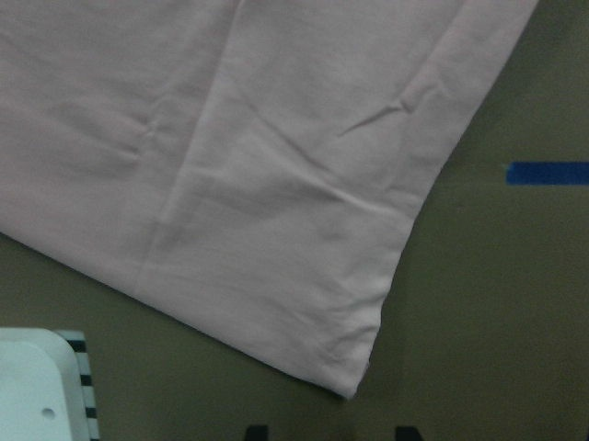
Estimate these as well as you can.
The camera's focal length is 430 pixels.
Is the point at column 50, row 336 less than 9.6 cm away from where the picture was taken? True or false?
false

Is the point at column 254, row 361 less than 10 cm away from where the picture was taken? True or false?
false

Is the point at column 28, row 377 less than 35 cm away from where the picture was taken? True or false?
true

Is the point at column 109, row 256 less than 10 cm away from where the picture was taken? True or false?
false

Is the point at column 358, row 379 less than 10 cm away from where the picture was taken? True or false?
false

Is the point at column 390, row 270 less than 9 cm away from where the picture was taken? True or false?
false

